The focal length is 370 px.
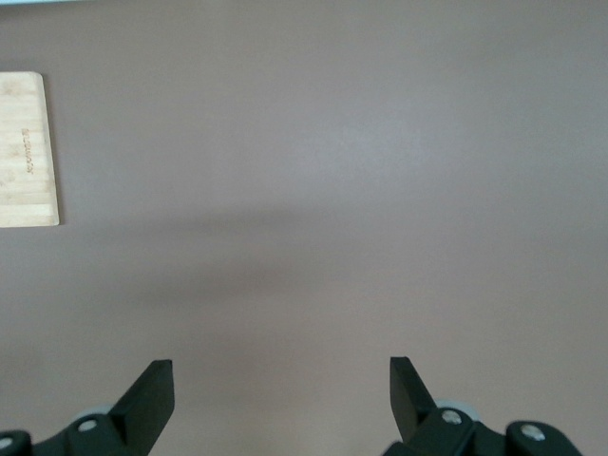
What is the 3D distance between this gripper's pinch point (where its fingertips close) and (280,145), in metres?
0.471

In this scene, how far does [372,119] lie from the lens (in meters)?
0.585

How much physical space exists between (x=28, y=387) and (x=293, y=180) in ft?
1.970

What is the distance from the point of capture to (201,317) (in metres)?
0.633

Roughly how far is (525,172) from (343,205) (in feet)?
0.991

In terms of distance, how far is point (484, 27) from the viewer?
0.564 metres

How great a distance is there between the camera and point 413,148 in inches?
23.25

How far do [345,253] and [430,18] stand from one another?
0.391 meters

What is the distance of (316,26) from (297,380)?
589 millimetres

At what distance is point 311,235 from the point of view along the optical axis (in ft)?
2.008

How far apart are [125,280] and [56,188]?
0.188 m

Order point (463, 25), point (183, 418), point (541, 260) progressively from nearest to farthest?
point (463, 25)
point (541, 260)
point (183, 418)

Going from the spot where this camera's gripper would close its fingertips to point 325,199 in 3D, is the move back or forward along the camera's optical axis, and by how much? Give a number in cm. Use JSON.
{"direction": "forward", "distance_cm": 43.9}

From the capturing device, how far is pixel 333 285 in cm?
62.4

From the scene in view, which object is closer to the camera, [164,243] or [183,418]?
[164,243]

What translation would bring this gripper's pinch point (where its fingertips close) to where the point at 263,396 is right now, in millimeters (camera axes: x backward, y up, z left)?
(-489, -239, 66)

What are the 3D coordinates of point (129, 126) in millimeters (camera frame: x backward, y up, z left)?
(-588, 165, 285)

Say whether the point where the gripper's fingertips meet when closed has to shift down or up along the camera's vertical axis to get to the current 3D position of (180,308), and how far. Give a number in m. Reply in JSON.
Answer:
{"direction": "down", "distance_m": 0.076}

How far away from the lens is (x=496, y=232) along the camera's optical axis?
23.97 inches

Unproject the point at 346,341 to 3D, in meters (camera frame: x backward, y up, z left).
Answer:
(-0.638, -0.194, -0.069)

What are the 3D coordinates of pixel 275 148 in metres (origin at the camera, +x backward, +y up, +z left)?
(-0.592, 0.130, 0.051)

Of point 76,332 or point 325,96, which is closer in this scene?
point 325,96

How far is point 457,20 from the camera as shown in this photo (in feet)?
1.846

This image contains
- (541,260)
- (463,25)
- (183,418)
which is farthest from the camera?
(183,418)

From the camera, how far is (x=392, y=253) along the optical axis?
61.5cm

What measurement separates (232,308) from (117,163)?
30.5 centimetres
